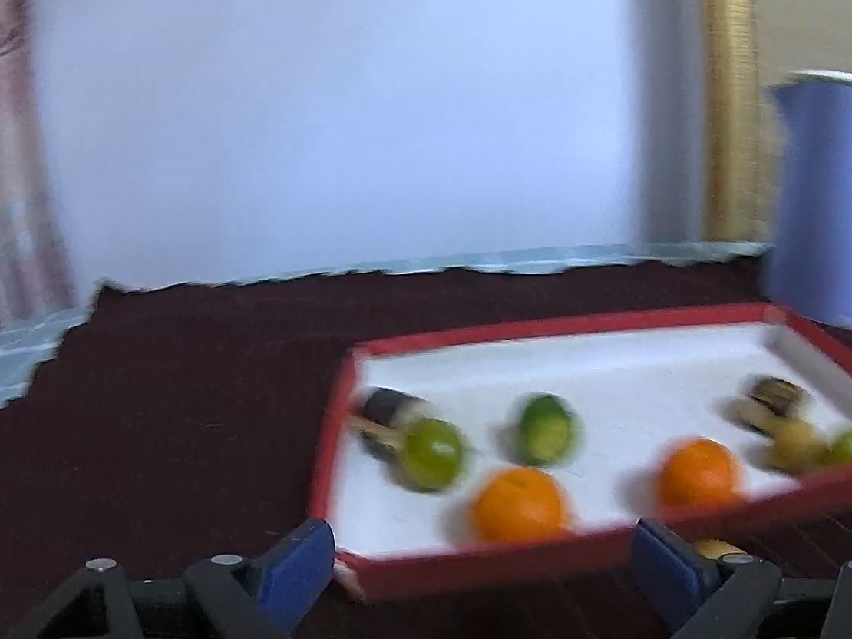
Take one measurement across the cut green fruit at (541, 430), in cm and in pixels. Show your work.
True size: about 3.2 cm
Opposite edges: (516, 430), (578, 430)
Apparent size = 578 - 516 = 62 px
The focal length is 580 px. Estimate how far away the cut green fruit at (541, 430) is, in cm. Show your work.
Distance from the camera = focal length * true size / apparent size = 580 * 3.2 / 62 = 29.9 cm
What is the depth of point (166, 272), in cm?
97.2
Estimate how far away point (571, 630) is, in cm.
20.9
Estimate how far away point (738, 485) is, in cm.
24.5
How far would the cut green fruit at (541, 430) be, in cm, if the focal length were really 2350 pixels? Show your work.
Distance from the camera = focal length * true size / apparent size = 2350 * 3.2 / 62 = 121.3 cm
